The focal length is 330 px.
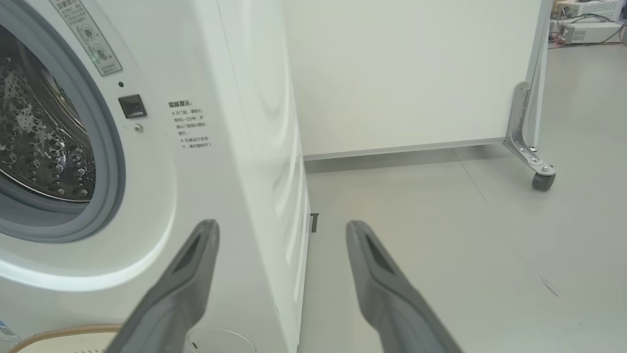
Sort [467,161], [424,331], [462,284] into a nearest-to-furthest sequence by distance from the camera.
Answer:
[424,331] → [462,284] → [467,161]

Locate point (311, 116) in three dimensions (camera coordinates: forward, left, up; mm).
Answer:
(982, 11, 173)

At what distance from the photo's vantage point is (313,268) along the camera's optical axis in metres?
0.726

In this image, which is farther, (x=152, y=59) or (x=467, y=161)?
(x=467, y=161)

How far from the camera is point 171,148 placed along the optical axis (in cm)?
29.9

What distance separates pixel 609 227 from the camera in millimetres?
747

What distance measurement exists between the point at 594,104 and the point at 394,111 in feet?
2.965

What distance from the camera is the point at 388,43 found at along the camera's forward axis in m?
0.897

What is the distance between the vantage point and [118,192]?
0.346m

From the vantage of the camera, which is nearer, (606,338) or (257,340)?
(257,340)

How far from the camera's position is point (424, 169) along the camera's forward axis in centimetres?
107.3

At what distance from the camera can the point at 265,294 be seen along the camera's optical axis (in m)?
0.393

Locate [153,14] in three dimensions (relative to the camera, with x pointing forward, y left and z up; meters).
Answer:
(0.252, 0.123, 0.125)

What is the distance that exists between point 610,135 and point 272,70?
116.6cm

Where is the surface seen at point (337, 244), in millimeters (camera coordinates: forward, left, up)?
(793, -56, -164)

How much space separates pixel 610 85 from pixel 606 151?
27.25 inches

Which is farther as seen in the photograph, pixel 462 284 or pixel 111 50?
pixel 462 284

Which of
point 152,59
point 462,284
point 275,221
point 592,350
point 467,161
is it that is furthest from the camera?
point 467,161

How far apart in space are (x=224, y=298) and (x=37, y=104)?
44.8 centimetres

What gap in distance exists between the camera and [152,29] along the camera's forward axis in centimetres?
25.7

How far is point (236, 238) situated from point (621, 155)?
1151 millimetres

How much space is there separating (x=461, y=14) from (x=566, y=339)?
2.381ft

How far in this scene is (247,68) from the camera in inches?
14.04
